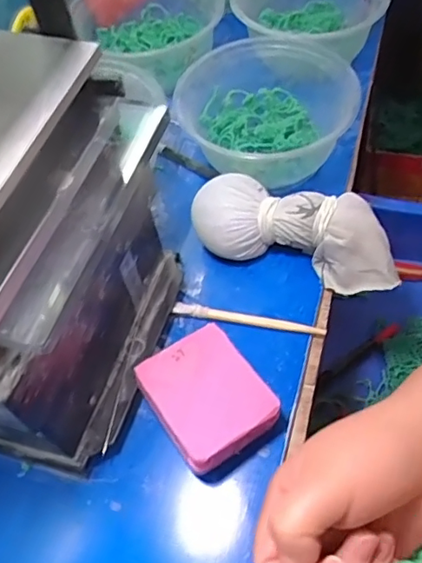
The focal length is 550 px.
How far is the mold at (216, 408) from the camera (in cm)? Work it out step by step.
Opposite edges: (173, 343), (243, 447)
Actual span across the line of sight ≈ 7.5 cm
Span in the image = √((243 - 173)² + (447 - 343)²) = 125 px
Depth = focal length · actual span / span in the image = 550 · 7.5 / 125 = 33.0 cm
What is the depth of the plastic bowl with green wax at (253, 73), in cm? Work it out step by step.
Opposite edges: (172, 108), (359, 108)
Actual span across the line of sight ≈ 14.6 cm
Span in the image = 359 - 172 = 187 px
Depth = focal length · actual span / span in the image = 550 · 14.6 / 187 = 42.9 cm
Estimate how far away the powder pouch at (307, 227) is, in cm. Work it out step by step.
Opposite edges: (190, 208), (398, 273)
Actual span across the line of sight ≈ 15.1 cm
Span in the image = √((398 - 190)² + (273 - 208)²) = 218 px
Depth = focal length · actual span / span in the image = 550 · 15.1 / 218 = 38.1 cm
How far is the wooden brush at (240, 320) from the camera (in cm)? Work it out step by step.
Opposite edges: (173, 307), (326, 332)
Actual span across the line of sight ≈ 10.4 cm
Span in the image = √((326 - 173)² + (332 - 307)²) = 155 px
Depth = focal length · actual span / span in the image = 550 · 10.4 / 155 = 36.9 cm
